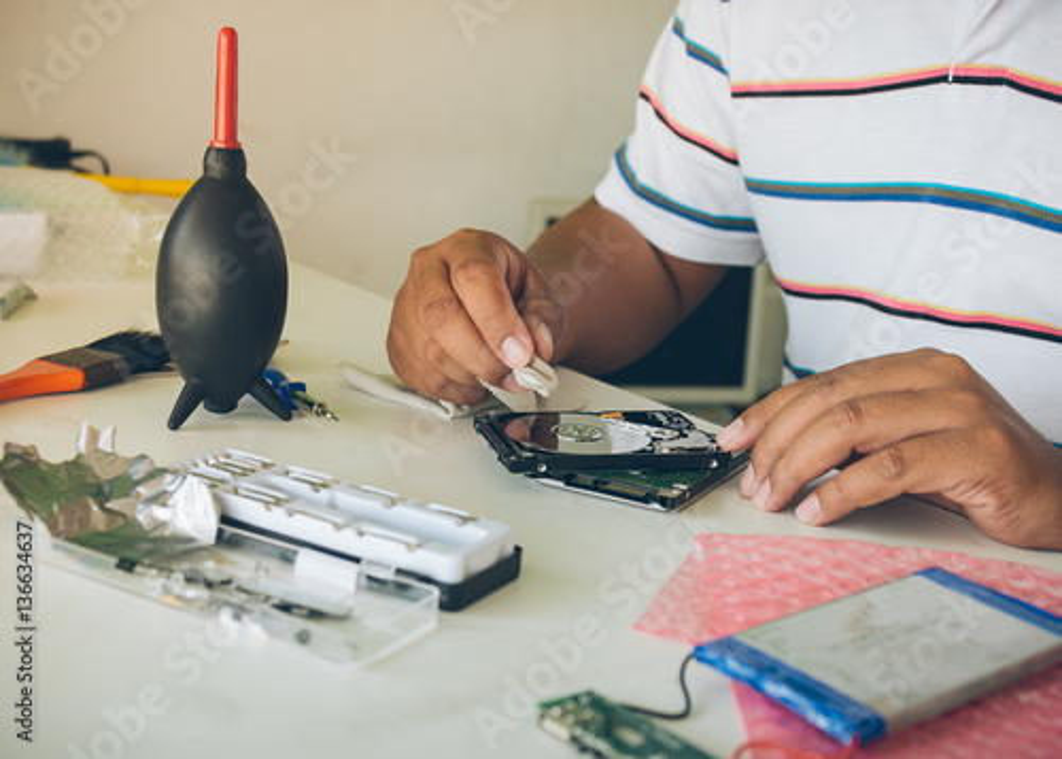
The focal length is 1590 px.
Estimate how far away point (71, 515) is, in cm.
59.2
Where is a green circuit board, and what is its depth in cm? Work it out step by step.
Location: (610, 730)
Endpoints: (538, 706), (712, 757)
Apparent size = √((712 - 538)² + (757 - 706)²) = 181 px
Physical size ≈ 5.8 cm
Distance = focal length × physical size / apparent size = 1590 × 5.8 / 181 = 51.0 cm
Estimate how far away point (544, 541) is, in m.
0.639
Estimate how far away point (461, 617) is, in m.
0.575
